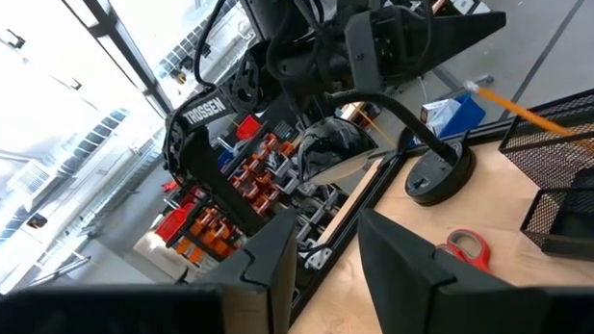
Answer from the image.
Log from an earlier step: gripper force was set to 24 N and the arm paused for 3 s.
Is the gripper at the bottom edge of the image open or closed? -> It is open.
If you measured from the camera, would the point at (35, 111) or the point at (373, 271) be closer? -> The point at (373, 271).
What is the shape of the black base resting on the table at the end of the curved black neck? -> The base is round, like a thick disc.
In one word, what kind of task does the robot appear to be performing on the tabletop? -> Tidying
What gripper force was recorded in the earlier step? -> 24 N
